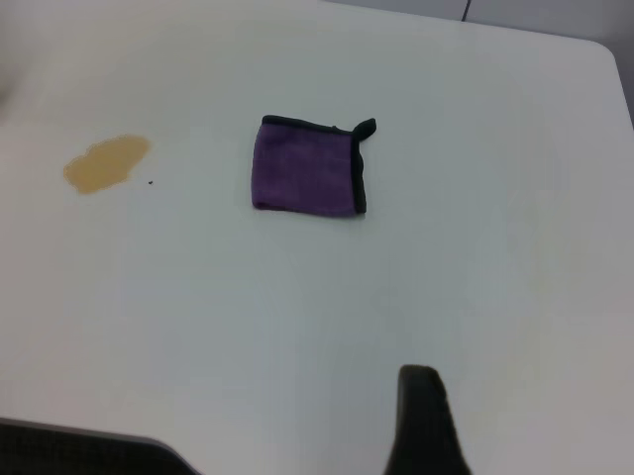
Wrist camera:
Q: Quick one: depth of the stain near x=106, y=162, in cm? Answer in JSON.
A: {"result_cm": 60.5}
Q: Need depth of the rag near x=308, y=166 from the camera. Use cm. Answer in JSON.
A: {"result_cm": 60.8}
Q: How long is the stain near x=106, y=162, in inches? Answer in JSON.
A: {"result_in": 3.5}
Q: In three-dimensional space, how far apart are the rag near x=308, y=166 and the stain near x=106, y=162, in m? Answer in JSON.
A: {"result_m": 0.201}
